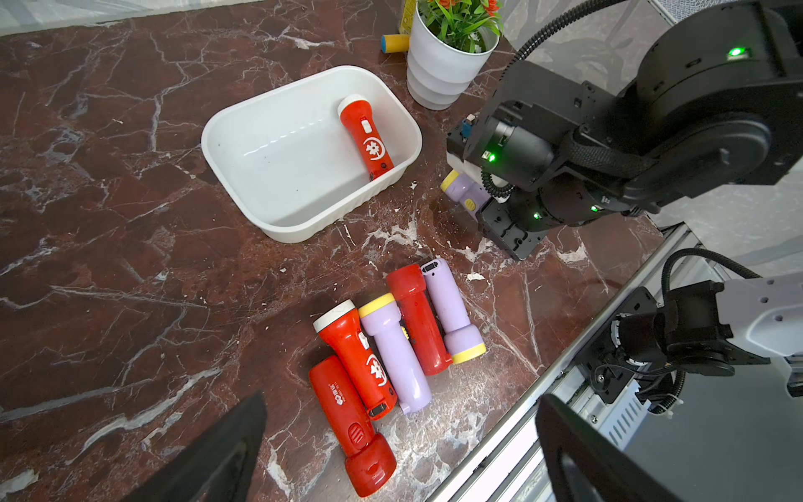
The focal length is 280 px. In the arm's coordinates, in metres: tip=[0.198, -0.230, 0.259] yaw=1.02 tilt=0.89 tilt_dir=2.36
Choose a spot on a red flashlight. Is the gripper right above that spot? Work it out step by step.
Red flashlight: pixel (405, 281)
Spot straight below the gripper: (342, 385)
Gap right in the image ≈ 0.066 m
Gap up in the image ≈ 0.106 m
Image right, in the arm's axes = (cos(yaw), sin(yaw)) = (cos(1.02), sin(1.02)) = (0.523, 0.852)
Image up, in the arm's axes = (-sin(yaw), cos(yaw)) = (-0.852, 0.523)
Move = gap right × image right + gap up × image up = 0.066 × (0.523, 0.852) + 0.106 × (-0.852, 0.523) = (-0.056, 0.112) m
Goal = tip + move = (0.198, -0.230) + (-0.056, 0.112) = (0.142, -0.118) m
Distance to move = √((-0.056)² + 0.112²) = 0.125 m
Lined up (within 0.02 m)? 0.125 ≥ 0.02, so no
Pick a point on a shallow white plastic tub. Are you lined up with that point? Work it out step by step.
Shallow white plastic tub: pixel (277, 143)
Spot straight below the gripper: (342, 385)
Gap right in the image ≈ -0.107 m
Gap up in the image ≈ 0.287 m
Image right, in the arm's axes = (cos(yaw), sin(yaw)) = (cos(1.02), sin(1.02)) = (0.523, 0.852)
Image up, in the arm's axes = (-sin(yaw), cos(yaw)) = (-0.852, 0.523)
Move = gap right × image right + gap up × image up = -0.107 × (0.523, 0.852) + 0.287 × (-0.852, 0.523) = (-0.300, 0.059) m
Goal = tip + move = (0.198, -0.230) + (-0.300, 0.059) = (-0.102, -0.171) m
Distance to move = √((-0.300)² + 0.059²) = 0.306 m
Lined up (within 0.02 m)? 0.306 ≥ 0.02, so no
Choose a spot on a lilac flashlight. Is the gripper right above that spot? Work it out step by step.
Lilac flashlight: pixel (464, 342)
Spot straight below the gripper: (342, 385)
Gap right in the image ≈ 0.136 m
Gap up in the image ≈ 0.042 m
Image right, in the arm's axes = (cos(yaw), sin(yaw)) = (cos(1.02), sin(1.02)) = (0.523, 0.852)
Image up, in the arm's axes = (-sin(yaw), cos(yaw)) = (-0.852, 0.523)
Move = gap right × image right + gap up × image up = 0.136 × (0.523, 0.852) + 0.042 × (-0.852, 0.523) = (0.035, 0.138) m
Goal = tip + move = (0.198, -0.230) + (0.035, 0.138) = (0.233, -0.092) m
Distance to move = √(0.035² + 0.138²) = 0.142 m
Lined up (within 0.02 m)? 0.142 ≥ 0.02, so no
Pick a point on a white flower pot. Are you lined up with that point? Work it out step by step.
White flower pot: pixel (441, 68)
Spot straight below the gripper: (342, 385)
Gap right in the image ≈ 0.109 m
Gap up in the image ≈ 0.396 m
Image right, in the arm's axes = (cos(yaw), sin(yaw)) = (cos(1.02), sin(1.02)) = (0.523, 0.852)
Image up, in the arm's axes = (-sin(yaw), cos(yaw)) = (-0.852, 0.523)
Move = gap right × image right + gap up × image up = 0.109 × (0.523, 0.852) + 0.396 × (-0.852, 0.523) = (-0.280, 0.300) m
Goal = tip + move = (0.198, -0.230) + (-0.280, 0.300) = (-0.082, 0.070) m
Distance to move = √((-0.280)² + 0.300²) = 0.410 m
Lined up (within 0.02 m)? 0.410 ≥ 0.02, so no
